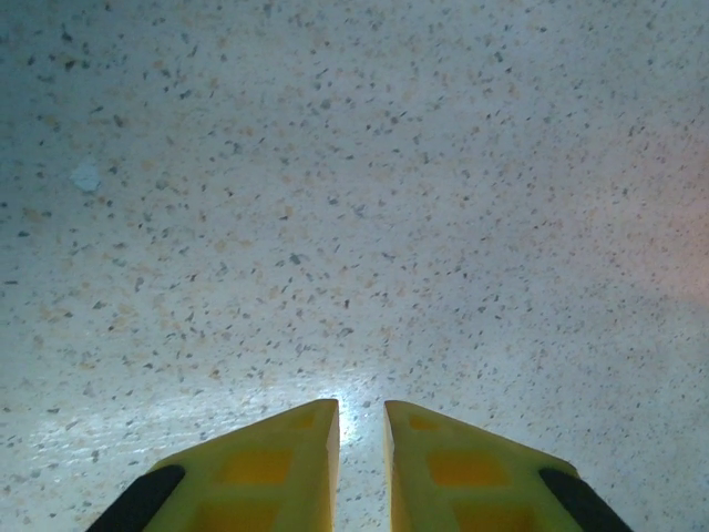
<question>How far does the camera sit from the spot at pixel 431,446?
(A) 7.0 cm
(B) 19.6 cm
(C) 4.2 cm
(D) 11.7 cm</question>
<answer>(A)</answer>
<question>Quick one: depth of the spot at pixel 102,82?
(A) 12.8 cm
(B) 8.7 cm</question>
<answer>(A)</answer>
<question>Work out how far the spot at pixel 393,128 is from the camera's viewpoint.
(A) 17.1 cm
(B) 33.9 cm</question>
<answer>(A)</answer>
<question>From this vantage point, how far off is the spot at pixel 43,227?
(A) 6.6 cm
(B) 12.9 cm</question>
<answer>(B)</answer>
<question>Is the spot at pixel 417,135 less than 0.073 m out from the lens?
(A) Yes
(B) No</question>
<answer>(B)</answer>
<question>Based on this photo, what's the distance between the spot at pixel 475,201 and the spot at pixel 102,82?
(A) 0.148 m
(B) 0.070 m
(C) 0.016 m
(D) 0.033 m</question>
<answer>(A)</answer>
